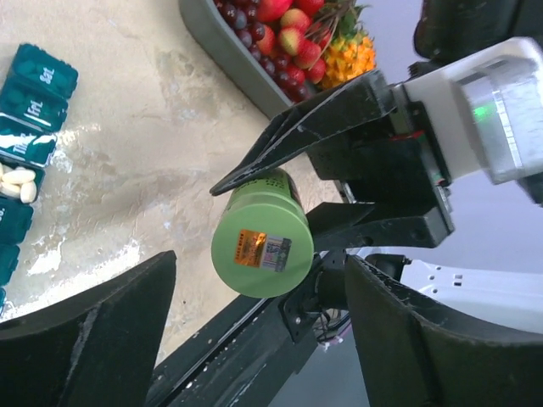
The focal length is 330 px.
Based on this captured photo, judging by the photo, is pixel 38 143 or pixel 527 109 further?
pixel 38 143

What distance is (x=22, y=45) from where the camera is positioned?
236 mm

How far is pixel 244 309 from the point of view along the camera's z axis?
423 mm

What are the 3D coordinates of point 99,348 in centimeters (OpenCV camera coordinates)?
(-4.5, 3.6, 8.3)

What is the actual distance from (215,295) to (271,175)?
0.741ft

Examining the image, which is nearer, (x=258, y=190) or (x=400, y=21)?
(x=258, y=190)

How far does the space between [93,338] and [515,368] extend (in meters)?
0.086

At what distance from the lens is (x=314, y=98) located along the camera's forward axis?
20.1 cm

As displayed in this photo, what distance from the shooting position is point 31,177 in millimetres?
234

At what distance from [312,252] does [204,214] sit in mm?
243

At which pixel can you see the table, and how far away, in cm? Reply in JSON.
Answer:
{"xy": [170, 127], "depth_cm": 35.5}

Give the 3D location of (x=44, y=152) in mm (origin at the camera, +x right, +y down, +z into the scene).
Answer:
(-172, -40, 242)

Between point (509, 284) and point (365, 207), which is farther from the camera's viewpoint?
point (509, 284)

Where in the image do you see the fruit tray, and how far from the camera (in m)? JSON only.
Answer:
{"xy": [216, 38], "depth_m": 0.361}

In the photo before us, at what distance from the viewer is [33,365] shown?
0.197 ft

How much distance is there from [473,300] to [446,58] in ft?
0.932

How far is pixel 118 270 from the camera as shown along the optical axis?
0.302 meters

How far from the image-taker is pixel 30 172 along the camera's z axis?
0.767 ft

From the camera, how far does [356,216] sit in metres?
0.208
